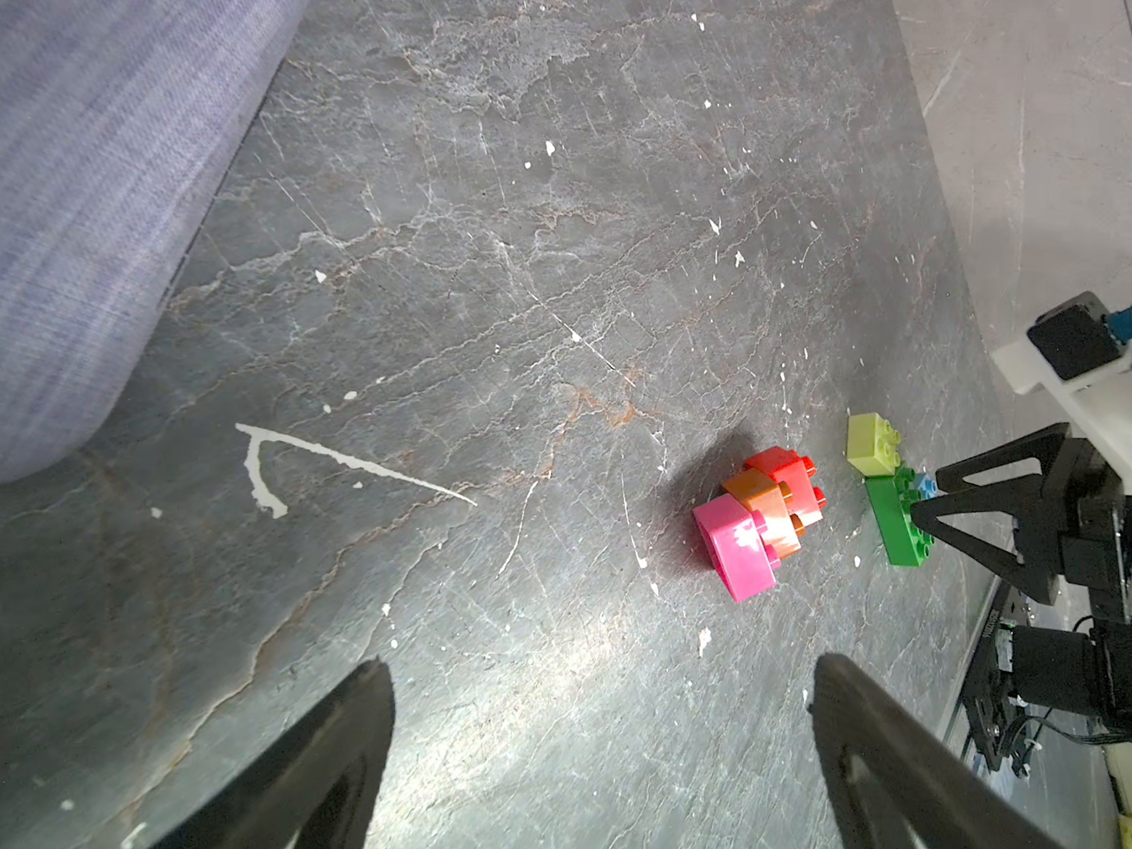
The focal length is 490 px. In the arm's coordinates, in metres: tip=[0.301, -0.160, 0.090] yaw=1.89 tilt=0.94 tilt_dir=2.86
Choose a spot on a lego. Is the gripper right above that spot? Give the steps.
Lego: at (892, 494)
Going straight down, the gripper lands at: (455, 640)
Error right in the picture ≈ 0.306 m
Error up in the picture ≈ 0.063 m
Picture right, in the arm's axes = (cos(yaw), sin(yaw)) = (cos(1.89), sin(1.89)) = (-0.314, 0.949)
Picture up, in the arm's axes = (-sin(yaw), cos(yaw)) = (-0.949, -0.314)
Move = error right × picture right + error up × picture up = 0.306 × (-0.314, 0.949) + 0.063 × (-0.949, -0.314) = (-0.156, 0.271) m
Goal = tip + move = (0.301, -0.160) + (-0.156, 0.271) = (0.145, 0.111) m
Distance to move = √((-0.156)² + 0.271²) = 0.313 m
Lined up (within 0.02 m)? 0.313 ≥ 0.02, so no
